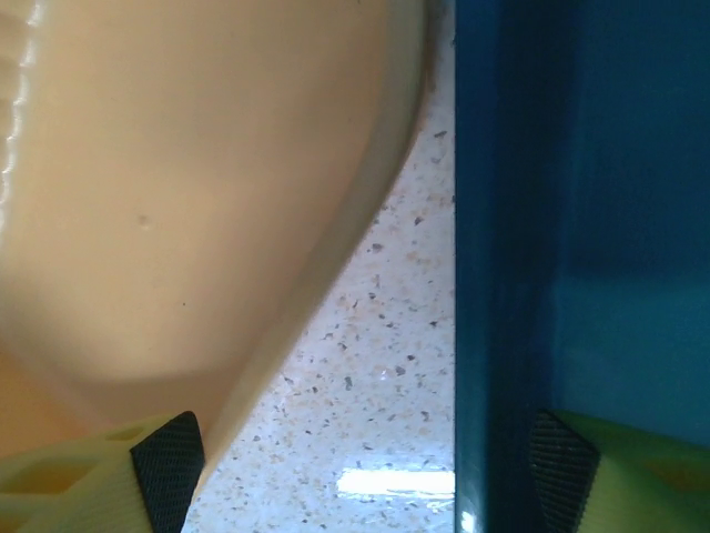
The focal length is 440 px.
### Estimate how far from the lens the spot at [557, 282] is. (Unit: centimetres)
11.6 centimetres

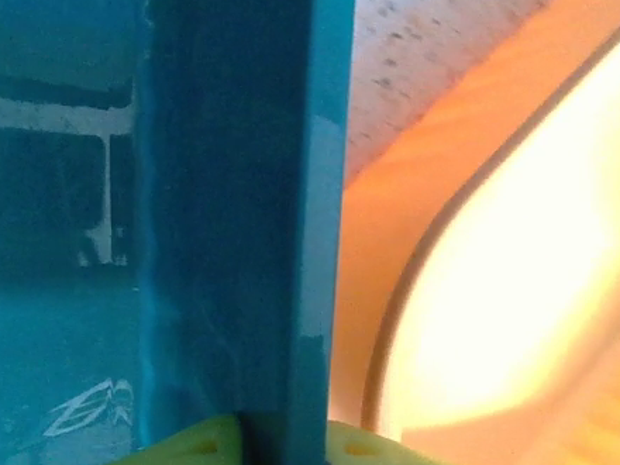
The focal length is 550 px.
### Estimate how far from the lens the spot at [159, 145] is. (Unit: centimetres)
12.2 centimetres

